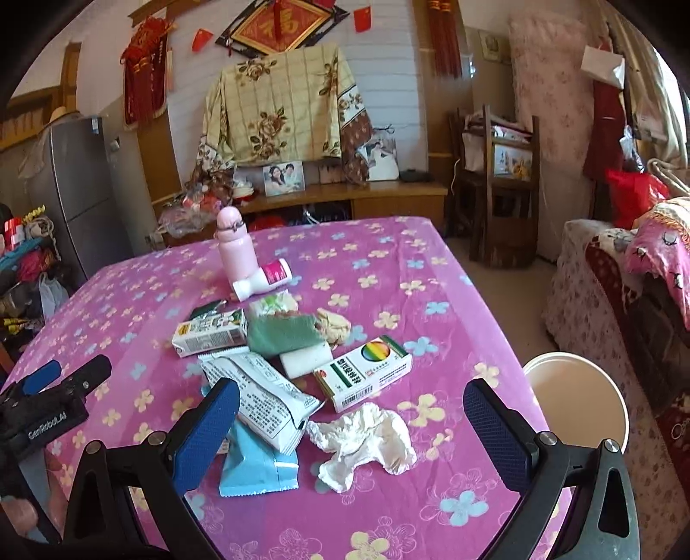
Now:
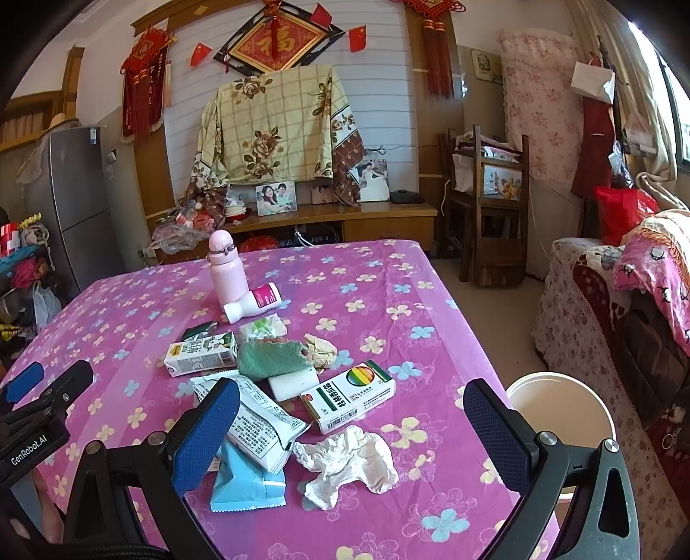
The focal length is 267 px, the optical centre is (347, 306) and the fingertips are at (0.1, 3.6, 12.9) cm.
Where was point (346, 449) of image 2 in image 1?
[362, 427]
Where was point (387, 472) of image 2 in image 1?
[404, 452]
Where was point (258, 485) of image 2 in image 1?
[269, 467]
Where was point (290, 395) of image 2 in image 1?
[303, 371]
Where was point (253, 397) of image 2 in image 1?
[264, 374]
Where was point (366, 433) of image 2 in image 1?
[382, 410]
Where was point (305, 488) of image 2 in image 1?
[319, 470]
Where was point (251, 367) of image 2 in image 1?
[261, 344]
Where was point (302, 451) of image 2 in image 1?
[315, 430]
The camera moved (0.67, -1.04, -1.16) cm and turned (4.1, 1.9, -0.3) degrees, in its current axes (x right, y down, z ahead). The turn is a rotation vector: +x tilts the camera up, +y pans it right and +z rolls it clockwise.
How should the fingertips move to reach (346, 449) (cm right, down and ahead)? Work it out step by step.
Match in image 1: (362, 427)
Lens distortion: too large to triangulate
Depth by eye ~ 22.9 cm
Right of the camera ~ -0.1 cm
Down from the camera ~ 13.7 cm
Offset = (right, down, depth) - fingertips = (-0.1, 13.7, 22.9) - (0.1, 3.6, 12.9) = (-0.2, 10.1, 10.0) cm
Between the fingers? no
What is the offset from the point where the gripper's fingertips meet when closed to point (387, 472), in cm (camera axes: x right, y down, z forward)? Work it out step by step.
Match in image 1: (404, 452)
Lens distortion: too large to triangulate
Depth by eye ~ 21.4 cm
Right of the camera ~ 3.7 cm
Down from the camera ~ 15.7 cm
Offset = (right, down, depth) - fingertips = (3.7, 15.7, 21.4) - (0.1, 3.6, 12.9) = (3.6, 12.1, 8.5) cm
Between the fingers? no
